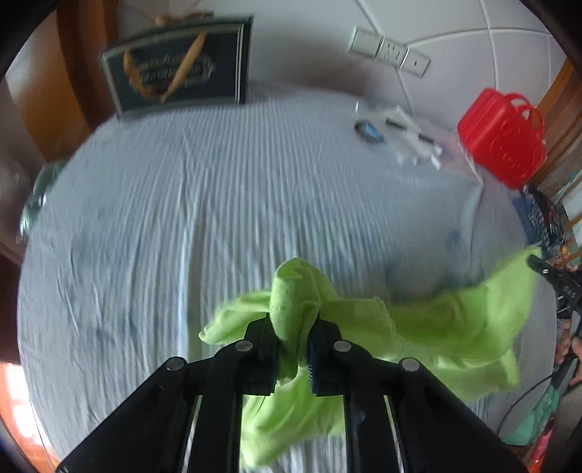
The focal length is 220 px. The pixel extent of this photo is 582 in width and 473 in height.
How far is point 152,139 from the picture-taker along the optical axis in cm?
31.3

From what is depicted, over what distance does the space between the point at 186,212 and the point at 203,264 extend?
0.08 metres

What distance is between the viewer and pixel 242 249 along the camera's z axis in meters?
0.26

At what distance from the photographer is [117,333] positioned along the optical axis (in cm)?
18.4

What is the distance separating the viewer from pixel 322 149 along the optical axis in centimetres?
35.1

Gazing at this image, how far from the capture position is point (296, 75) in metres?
0.53

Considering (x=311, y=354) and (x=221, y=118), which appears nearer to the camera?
(x=311, y=354)

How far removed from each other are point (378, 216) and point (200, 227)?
0.25 m

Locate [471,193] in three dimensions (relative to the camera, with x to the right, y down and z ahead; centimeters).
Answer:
(44.1, -11.8, 39.2)

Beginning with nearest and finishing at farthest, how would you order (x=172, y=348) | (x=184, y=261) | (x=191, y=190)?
(x=172, y=348) < (x=184, y=261) < (x=191, y=190)

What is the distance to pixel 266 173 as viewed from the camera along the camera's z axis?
1.016ft

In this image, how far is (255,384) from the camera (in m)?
0.07

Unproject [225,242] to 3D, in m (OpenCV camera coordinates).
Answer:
(-0.075, 0.000, 0.255)

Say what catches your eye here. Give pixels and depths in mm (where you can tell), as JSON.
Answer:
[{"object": "pale blue striped sheet", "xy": [181, 203], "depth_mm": 268}, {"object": "red plastic basket", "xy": [501, 138]}, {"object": "lime-green garment", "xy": [454, 327]}]

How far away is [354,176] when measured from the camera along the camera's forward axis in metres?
0.33

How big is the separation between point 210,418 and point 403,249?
1.021 feet

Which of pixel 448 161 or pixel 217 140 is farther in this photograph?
pixel 448 161

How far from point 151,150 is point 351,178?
338mm
